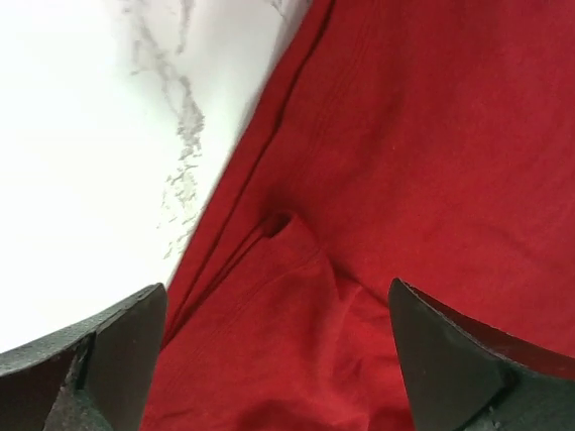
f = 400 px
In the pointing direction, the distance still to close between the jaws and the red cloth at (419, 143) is 0.09 metres.
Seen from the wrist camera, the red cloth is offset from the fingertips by 0.07 metres right.
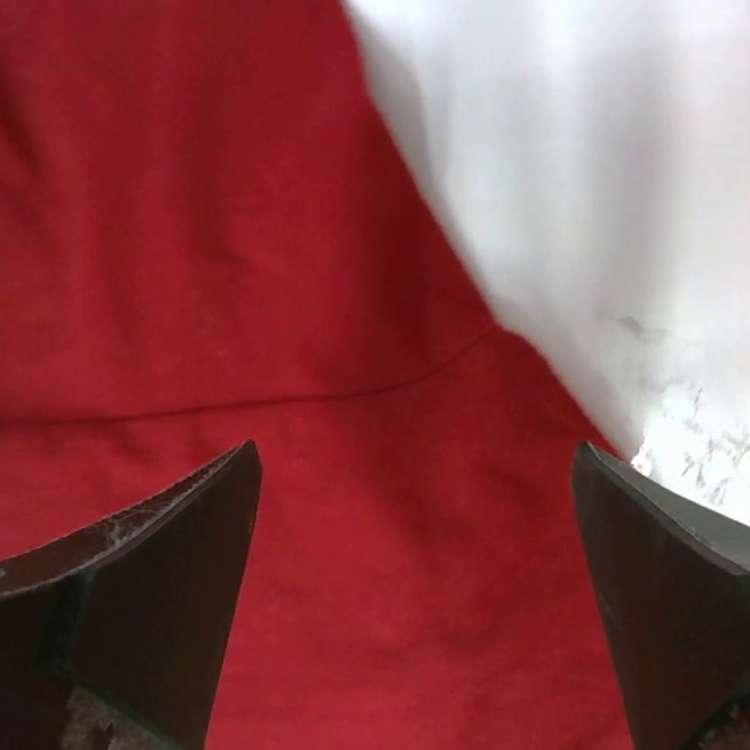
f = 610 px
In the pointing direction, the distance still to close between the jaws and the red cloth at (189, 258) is 0.06 metres.
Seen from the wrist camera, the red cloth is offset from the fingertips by 0.07 metres left.
